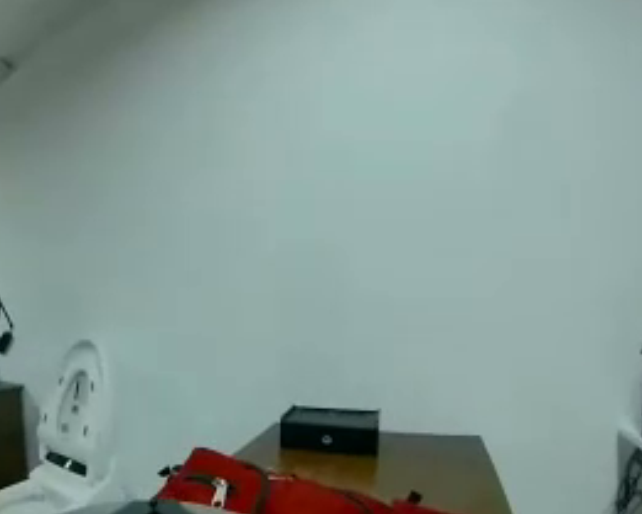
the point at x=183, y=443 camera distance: 1.15 meters
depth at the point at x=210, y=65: 1.33 meters
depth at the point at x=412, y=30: 1.17 meters
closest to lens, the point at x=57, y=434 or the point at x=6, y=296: the point at x=57, y=434
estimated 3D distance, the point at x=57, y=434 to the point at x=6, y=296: 0.94 meters
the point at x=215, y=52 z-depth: 1.33 meters
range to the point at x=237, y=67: 1.30 meters
